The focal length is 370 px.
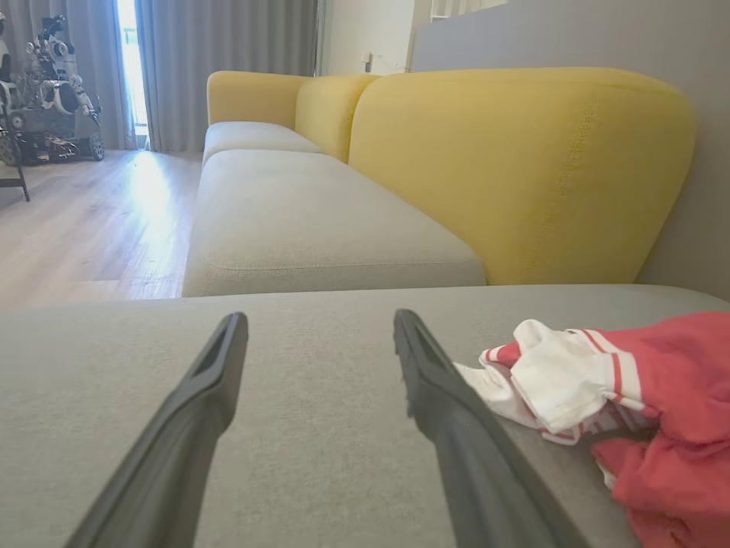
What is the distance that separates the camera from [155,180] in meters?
2.303

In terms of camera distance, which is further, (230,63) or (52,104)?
(230,63)

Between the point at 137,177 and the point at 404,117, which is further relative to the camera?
the point at 137,177

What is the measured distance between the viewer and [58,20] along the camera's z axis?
7.957ft

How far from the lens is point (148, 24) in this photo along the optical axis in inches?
111.80

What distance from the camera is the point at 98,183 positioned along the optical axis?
2.111 m

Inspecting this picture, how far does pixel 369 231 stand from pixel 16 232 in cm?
155.8

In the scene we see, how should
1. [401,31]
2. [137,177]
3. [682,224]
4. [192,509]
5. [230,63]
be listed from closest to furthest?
[192,509]
[682,224]
[401,31]
[137,177]
[230,63]

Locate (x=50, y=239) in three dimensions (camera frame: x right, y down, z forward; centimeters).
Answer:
(-124.5, -14.3, 131.6)

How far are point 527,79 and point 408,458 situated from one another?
77.2cm

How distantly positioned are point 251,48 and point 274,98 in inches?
39.84

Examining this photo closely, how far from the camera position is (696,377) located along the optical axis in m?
0.230

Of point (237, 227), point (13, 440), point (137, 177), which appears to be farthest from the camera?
point (137, 177)

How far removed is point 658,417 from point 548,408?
0.188ft

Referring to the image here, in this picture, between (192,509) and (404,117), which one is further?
(404,117)

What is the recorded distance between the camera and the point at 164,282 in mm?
1160

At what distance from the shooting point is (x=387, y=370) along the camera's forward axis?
0.326 meters

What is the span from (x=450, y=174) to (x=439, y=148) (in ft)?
0.295

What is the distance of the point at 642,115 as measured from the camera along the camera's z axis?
0.649m

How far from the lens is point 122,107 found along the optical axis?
296.7 cm

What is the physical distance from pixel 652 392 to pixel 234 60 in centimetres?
376.2

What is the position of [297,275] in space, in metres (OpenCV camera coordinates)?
(-0.111, 0.002, 0.607)

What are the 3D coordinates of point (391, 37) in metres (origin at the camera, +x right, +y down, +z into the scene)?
(0.133, -1.186, 1.917)
